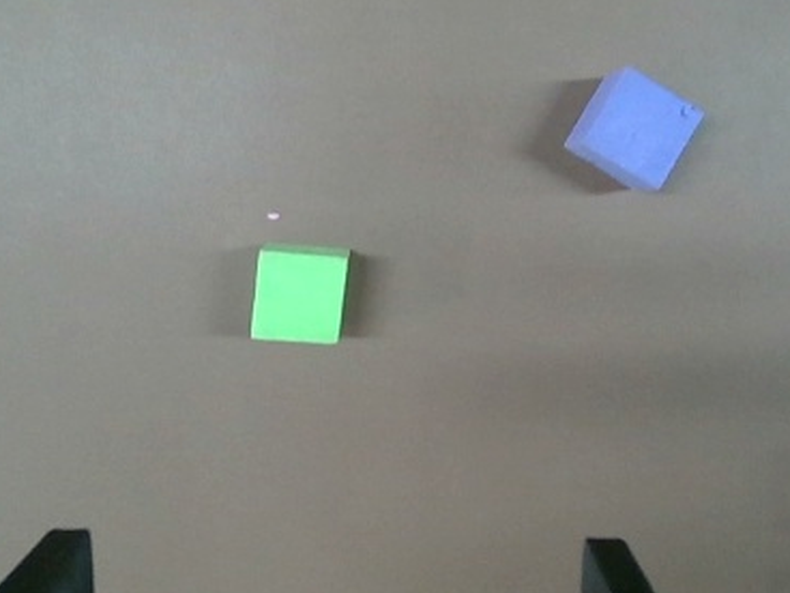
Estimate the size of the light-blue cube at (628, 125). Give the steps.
True span ≈ 7.2 cm
Edges: (588, 102), (679, 156)
Span in pixels = √((679 - 588)² + (156 - 102)²) = 106 px
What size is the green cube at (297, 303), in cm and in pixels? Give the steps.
True span ≈ 6.3 cm
Edges: (294, 340), (304, 248)
Span in pixels = √((304 - 294)² + (340 - 248)²) = 93 px
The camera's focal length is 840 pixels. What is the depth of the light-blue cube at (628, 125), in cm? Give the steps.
Depth = focal length · true span / span in pixels = 840 · 7.2 / 106 = 57.1 cm
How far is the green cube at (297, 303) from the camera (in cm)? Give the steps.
Depth = focal length · true span / span in pixels = 840 · 6.3 / 93 = 56.9 cm
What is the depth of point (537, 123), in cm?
61.5
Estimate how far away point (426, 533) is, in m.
0.643
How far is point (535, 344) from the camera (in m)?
0.631
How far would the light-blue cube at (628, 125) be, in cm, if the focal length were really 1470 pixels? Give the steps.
Depth = focal length · true span / span in pixels = 1470 · 7.2 / 106 = 99.8 cm
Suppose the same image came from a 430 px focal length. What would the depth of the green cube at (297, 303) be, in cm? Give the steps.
Depth = focal length · true span / span in pixels = 430 · 6.3 / 93 = 29.1 cm
